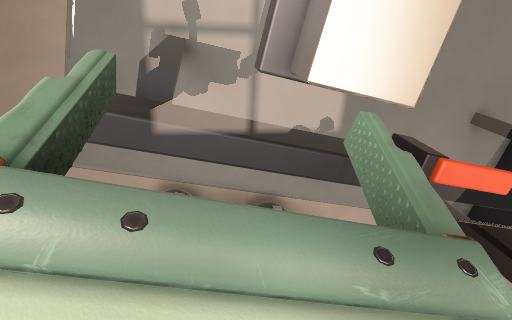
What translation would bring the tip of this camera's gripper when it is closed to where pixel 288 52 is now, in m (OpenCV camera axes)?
(0.032, -0.057, 0.101)

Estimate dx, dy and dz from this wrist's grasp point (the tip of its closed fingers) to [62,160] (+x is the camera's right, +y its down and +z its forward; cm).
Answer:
(-5.2, 2.7, -5.3)

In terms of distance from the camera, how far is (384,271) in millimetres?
65

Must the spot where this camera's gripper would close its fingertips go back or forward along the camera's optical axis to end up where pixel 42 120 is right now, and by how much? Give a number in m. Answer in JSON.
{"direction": "back", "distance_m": 0.060}

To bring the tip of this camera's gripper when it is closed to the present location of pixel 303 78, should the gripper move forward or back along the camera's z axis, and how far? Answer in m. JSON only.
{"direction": "forward", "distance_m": 0.074}

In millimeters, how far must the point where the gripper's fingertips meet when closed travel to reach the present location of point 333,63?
95

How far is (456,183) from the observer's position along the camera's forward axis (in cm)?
28.3

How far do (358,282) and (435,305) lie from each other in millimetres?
16

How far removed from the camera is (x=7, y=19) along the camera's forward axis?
2.733 feet

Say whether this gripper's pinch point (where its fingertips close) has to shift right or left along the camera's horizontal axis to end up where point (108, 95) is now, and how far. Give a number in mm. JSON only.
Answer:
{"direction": "left", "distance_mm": 54}

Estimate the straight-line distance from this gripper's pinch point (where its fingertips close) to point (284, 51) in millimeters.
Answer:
119

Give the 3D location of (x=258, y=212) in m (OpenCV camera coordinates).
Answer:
(0.001, 0.011, 0.068)

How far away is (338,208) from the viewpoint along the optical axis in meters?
1.272

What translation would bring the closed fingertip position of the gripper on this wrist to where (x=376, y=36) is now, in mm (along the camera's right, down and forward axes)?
(86, -55, 63)

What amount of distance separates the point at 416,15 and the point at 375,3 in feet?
0.102

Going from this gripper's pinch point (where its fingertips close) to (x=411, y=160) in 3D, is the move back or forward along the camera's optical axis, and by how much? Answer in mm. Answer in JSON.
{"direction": "back", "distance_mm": 22}

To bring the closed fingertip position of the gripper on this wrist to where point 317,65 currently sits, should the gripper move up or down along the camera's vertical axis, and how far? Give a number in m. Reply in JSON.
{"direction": "up", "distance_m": 0.036}

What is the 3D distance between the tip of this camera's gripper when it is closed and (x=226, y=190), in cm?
101.4

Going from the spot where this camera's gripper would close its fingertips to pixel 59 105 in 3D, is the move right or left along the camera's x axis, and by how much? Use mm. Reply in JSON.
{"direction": "left", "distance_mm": 53}

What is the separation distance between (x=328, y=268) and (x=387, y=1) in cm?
20.1
